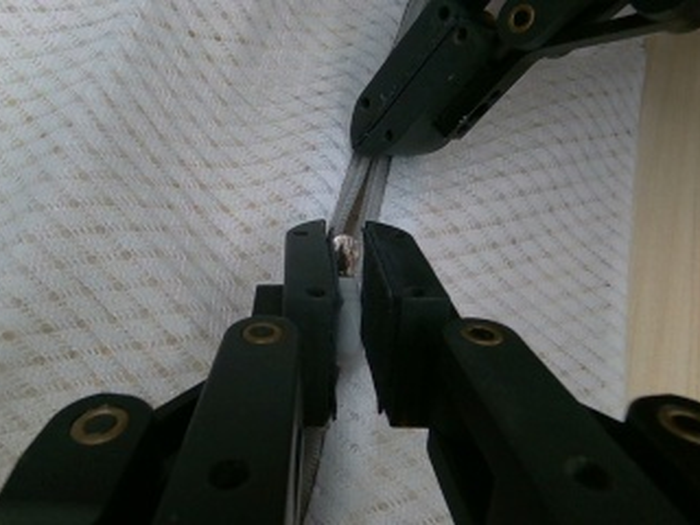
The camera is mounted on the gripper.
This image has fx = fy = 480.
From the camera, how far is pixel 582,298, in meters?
0.145 m
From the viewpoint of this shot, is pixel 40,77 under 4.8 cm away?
nope
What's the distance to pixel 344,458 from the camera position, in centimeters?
11.3 cm
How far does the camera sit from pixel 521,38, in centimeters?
9.5 cm
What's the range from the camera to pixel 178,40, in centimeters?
12.2 cm
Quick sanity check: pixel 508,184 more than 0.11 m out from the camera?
yep
